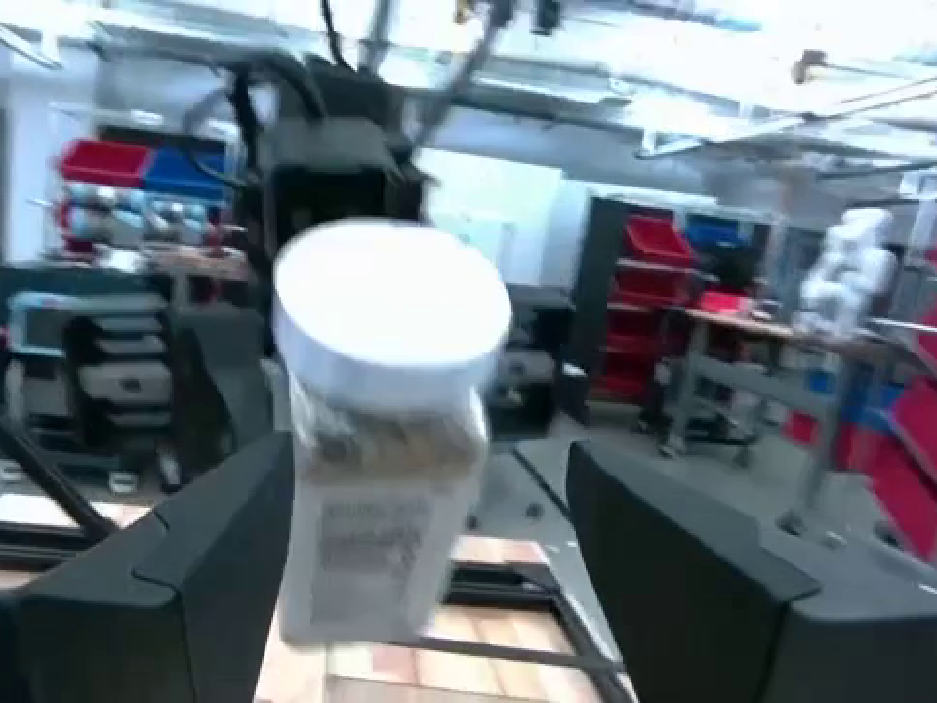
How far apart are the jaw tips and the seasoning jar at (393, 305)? The seasoning jar at (393, 305) is 29 millimetres away.
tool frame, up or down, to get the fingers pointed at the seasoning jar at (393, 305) Shift up.
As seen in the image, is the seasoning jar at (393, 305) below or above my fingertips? In the image, the seasoning jar at (393, 305) is above the fingertips.
